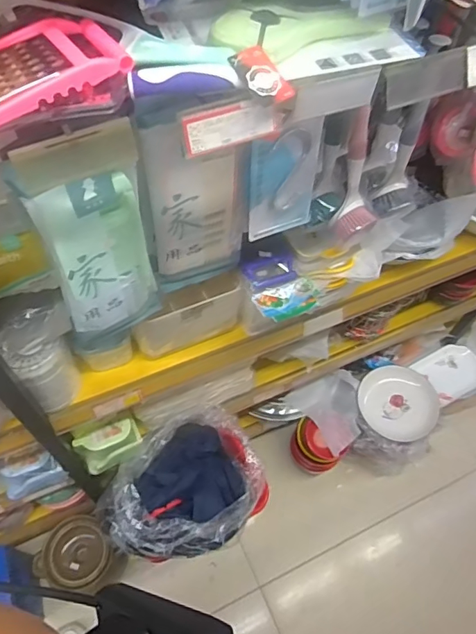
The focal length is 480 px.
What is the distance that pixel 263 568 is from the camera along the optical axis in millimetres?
1409

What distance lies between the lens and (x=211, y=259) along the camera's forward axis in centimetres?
76.2

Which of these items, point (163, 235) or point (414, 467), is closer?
point (163, 235)

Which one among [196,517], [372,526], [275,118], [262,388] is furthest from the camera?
[372,526]

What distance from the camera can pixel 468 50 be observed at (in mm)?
516

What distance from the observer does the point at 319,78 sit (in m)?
0.465

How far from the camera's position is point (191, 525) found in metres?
0.953

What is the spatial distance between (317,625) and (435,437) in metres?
0.702

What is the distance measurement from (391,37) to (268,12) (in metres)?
0.138

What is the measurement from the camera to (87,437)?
101.7cm

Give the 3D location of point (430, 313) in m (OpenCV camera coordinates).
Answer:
(0.561, -0.009, 1.408)

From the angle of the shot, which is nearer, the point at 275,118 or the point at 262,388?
the point at 275,118

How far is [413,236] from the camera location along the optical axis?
39.38 inches

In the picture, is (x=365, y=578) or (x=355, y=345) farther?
(x=365, y=578)

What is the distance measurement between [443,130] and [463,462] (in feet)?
3.945

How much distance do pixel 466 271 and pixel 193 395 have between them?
74.1 centimetres

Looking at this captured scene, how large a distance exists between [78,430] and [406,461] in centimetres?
106.5

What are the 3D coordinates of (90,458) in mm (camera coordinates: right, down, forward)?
(-327, 314, 1070)

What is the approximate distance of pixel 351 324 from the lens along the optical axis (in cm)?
125.6

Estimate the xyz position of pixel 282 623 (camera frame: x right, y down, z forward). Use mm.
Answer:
(122, 850, 1338)

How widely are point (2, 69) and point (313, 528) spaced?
57.29 inches

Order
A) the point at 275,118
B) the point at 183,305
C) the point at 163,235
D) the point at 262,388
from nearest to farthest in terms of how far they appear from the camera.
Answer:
the point at 275,118 < the point at 163,235 < the point at 183,305 < the point at 262,388

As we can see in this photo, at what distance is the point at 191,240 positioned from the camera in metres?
0.693
